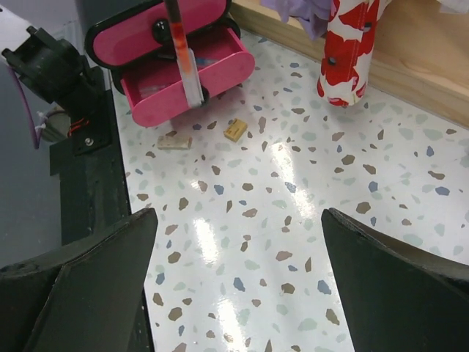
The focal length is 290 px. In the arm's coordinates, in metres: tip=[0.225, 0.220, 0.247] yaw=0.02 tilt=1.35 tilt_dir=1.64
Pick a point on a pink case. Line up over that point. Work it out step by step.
Pink case: pixel (121, 43)
Where the gripper would land: (276, 279)
Error right in the image ≈ -0.167 m
Error up in the image ≈ 0.262 m
Image right, in the arm's axes = (cos(yaw), sin(yaw)) = (cos(0.02), sin(0.02)) = (1.000, 0.020)
Image up, in the arm's axes = (-sin(yaw), cos(yaw)) = (-0.020, 1.000)
Move = error right × image right + error up × image up = -0.167 × (1.000, 0.020) + 0.262 × (-0.020, 1.000) = (-0.172, 0.259) m
New position = tip + move = (0.225, 0.220) + (-0.172, 0.259) = (0.053, 0.479) m
Distance to move = √((-0.172)² + 0.259²) = 0.311 m
Lined up to begin with (within 0.02 m)? 0.311 ≥ 0.02, so no
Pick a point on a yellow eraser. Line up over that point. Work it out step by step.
Yellow eraser: pixel (238, 127)
Where the gripper would land: (276, 279)
Error right in the image ≈ -0.046 m
Error up in the image ≈ 0.220 m
Image right, in the arm's axes = (cos(yaw), sin(yaw)) = (cos(0.02), sin(0.02)) = (1.000, 0.020)
Image up, in the arm's axes = (-sin(yaw), cos(yaw)) = (-0.020, 1.000)
Move = error right × image right + error up × image up = -0.046 × (1.000, 0.020) + 0.220 × (-0.020, 1.000) = (-0.050, 0.219) m
New position = tip + move = (0.225, 0.220) + (-0.050, 0.219) = (0.175, 0.439) m
Distance to move = √((-0.050)² + 0.219²) = 0.225 m
Lined up to begin with (within 0.02 m)? 0.225 ≥ 0.02, so no
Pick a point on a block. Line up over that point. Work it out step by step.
Block: pixel (166, 142)
Where the gripper would land: (276, 279)
Error right in the image ≈ -0.163 m
Error up in the image ≈ 0.209 m
Image right, in the arm's axes = (cos(yaw), sin(yaw)) = (cos(0.02), sin(0.02)) = (1.000, 0.020)
Image up, in the arm's axes = (-sin(yaw), cos(yaw)) = (-0.020, 1.000)
Move = error right × image right + error up × image up = -0.163 × (1.000, 0.020) + 0.209 × (-0.020, 1.000) = (-0.167, 0.206) m
New position = tip + move = (0.225, 0.220) + (-0.167, 0.206) = (0.058, 0.426) m
Distance to move = √((-0.167)² + 0.206²) = 0.265 m
Lined up to begin with (within 0.02 m)? 0.265 ≥ 0.02, so no
